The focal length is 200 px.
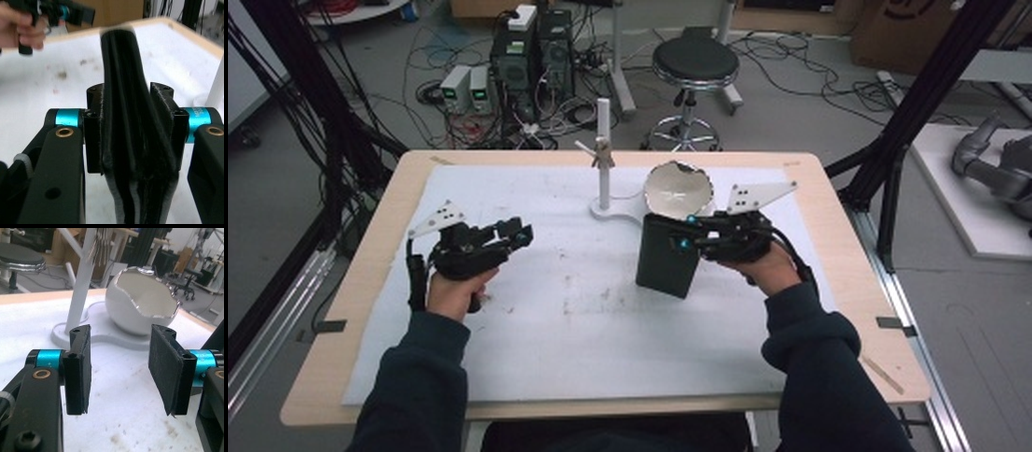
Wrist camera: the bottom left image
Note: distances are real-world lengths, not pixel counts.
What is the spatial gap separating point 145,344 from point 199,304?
132.15 inches

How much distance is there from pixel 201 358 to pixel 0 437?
7.7cm

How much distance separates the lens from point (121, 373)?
0.299 meters

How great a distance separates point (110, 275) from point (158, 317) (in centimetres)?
203.8

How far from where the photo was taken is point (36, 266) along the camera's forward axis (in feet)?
3.252

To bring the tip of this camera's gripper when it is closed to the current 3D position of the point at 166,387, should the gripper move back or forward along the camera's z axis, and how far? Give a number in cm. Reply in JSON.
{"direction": "back", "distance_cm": 1.9}

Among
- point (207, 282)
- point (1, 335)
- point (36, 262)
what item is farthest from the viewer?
point (207, 282)

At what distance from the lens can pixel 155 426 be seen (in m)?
0.238

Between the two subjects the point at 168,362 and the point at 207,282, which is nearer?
the point at 168,362

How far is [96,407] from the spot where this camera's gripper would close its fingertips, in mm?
140

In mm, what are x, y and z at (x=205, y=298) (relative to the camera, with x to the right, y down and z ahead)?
(1751, -778, 3856)

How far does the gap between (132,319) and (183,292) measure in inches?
143.11

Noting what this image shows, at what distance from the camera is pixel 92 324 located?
1.190 ft

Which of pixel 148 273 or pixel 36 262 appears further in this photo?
pixel 36 262

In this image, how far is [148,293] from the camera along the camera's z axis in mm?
411

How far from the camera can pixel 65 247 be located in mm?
2437

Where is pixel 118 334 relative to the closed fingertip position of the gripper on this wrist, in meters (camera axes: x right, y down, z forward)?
(0.007, -0.015, 0.249)

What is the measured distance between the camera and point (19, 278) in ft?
6.121

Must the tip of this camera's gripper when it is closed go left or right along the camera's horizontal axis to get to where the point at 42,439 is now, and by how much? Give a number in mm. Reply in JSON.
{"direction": "left", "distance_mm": 21}

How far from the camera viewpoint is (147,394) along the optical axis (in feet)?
0.915

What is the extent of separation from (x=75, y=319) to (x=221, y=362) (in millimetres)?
242

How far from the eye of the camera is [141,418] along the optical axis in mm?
241

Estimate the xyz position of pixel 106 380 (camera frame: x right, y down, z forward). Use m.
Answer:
(-0.008, 0.055, 0.275)

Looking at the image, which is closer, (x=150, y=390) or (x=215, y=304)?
(x=150, y=390)

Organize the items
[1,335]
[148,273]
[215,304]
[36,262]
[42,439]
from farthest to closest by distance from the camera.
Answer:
[215,304], [36,262], [148,273], [1,335], [42,439]

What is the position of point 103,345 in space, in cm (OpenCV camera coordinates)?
(-1.5, 1.0, 34.2)

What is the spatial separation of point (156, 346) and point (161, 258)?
11.902 feet
